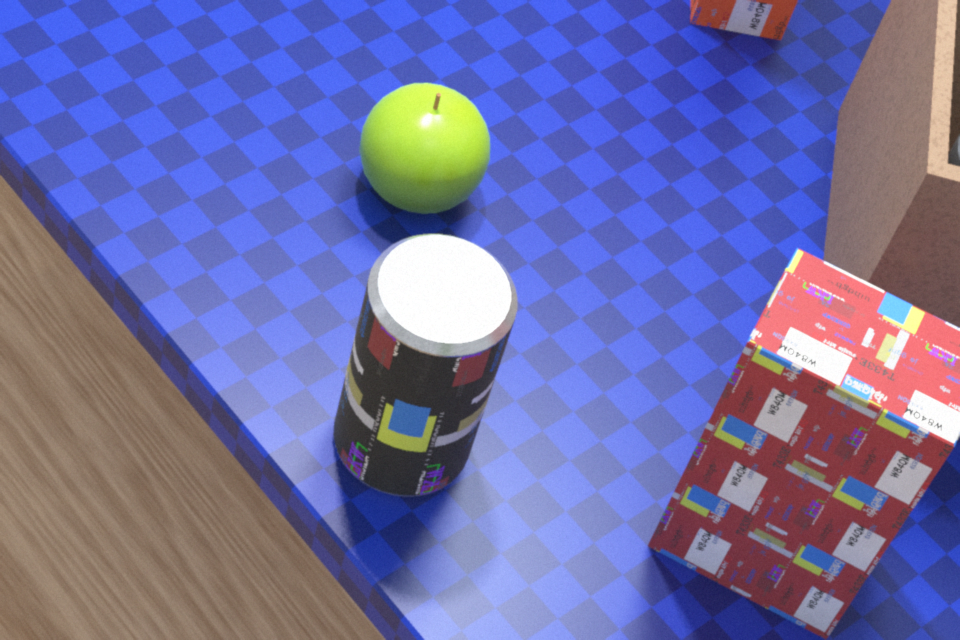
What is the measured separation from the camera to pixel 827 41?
123.6cm

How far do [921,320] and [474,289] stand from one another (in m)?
0.19

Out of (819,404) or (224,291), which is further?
(224,291)

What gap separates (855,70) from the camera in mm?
1226

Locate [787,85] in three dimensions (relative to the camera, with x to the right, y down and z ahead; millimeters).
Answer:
(175, -133, 1208)

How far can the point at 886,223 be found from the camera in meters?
1.00

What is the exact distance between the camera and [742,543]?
3.183 feet

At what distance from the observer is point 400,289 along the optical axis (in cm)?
91.4

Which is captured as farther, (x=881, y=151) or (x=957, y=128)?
(x=957, y=128)

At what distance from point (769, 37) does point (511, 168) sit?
0.20 m

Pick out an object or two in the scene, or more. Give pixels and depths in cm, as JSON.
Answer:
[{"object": "can", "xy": [423, 363], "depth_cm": 90.8}]

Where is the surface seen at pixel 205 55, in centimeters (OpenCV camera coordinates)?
(-14.7, -14.2, 113.9)

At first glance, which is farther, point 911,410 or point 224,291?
point 224,291

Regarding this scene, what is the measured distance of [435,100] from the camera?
105.7 centimetres

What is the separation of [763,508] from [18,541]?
906 mm

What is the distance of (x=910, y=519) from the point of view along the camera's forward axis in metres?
1.04

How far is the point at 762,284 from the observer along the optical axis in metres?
1.12

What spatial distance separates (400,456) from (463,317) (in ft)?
0.29
